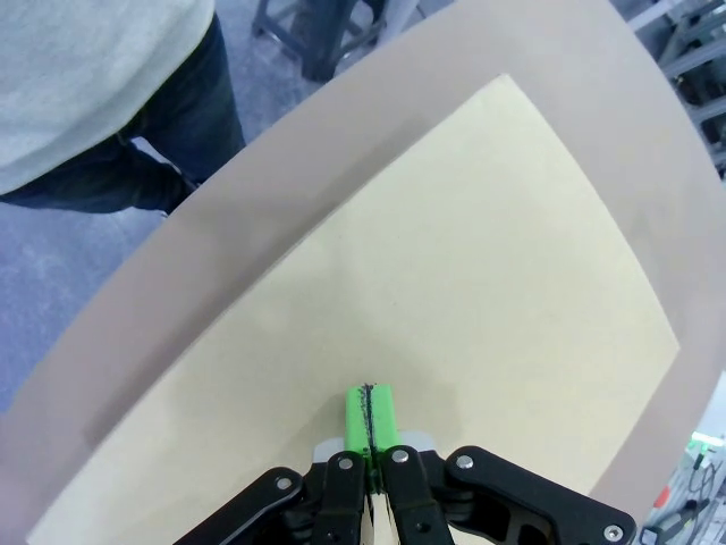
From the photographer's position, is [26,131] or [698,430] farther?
[698,430]

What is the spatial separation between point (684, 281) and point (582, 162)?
8.52 inches

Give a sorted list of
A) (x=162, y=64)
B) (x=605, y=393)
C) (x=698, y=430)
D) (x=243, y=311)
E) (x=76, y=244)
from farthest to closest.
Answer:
(x=76, y=244) → (x=698, y=430) → (x=162, y=64) → (x=605, y=393) → (x=243, y=311)

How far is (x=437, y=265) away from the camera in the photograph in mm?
170

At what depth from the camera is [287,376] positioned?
0.153 metres

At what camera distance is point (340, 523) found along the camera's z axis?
8.1 centimetres

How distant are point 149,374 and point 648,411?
0.487 m

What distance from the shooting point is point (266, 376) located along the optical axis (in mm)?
150

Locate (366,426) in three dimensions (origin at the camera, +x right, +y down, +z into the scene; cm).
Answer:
(0.1, 4.6, 12.4)

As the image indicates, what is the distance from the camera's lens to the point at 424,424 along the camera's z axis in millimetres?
167

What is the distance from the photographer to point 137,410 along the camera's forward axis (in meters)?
0.137

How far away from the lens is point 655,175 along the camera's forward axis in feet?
1.254

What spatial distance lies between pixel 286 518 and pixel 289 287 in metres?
0.086

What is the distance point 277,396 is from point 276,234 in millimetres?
144

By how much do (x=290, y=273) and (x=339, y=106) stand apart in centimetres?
18.1

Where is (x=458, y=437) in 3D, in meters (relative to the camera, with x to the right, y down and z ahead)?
(0.042, 0.070, 0.171)

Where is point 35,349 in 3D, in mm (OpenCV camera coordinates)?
(-1027, 219, 988)

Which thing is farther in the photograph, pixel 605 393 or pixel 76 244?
pixel 76 244

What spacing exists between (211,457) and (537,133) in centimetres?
20.9

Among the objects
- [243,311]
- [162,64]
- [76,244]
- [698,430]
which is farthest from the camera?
[76,244]

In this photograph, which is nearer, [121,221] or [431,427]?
[431,427]

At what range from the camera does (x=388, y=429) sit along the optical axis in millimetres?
120

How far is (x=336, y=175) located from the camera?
283 mm
